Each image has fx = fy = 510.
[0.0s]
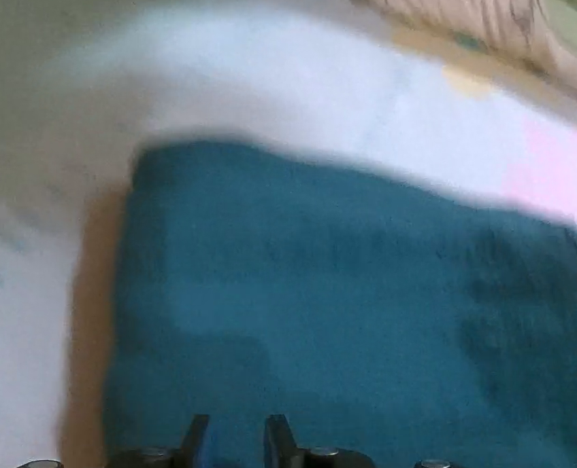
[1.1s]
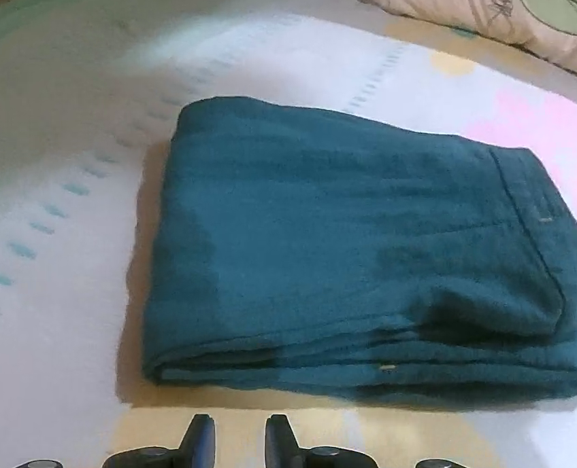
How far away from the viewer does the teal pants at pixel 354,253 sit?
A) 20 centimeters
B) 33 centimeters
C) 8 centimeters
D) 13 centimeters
B
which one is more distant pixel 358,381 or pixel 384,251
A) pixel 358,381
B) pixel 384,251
B
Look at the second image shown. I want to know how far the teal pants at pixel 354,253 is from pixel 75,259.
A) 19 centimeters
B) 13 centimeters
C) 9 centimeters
A
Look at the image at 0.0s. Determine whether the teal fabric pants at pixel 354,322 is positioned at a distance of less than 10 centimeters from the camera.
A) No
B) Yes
A
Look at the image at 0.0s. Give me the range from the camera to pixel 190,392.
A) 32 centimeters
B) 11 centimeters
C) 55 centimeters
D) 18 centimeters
D
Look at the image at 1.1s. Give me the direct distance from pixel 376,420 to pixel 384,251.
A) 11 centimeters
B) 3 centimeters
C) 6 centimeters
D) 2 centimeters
A
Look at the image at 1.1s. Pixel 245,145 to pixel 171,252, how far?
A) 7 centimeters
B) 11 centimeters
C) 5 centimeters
B
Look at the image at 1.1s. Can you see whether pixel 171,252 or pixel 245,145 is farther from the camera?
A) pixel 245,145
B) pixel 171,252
A
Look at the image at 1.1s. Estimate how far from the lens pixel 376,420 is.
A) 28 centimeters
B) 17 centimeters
A
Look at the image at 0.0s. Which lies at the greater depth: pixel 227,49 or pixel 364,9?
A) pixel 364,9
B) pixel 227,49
A
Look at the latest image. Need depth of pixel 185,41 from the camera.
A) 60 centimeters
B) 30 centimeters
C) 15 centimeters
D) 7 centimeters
A
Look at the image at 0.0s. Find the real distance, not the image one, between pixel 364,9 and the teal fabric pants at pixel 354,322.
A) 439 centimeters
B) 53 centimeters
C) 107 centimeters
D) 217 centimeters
B
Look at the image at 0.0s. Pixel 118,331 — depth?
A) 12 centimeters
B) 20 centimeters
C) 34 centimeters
B
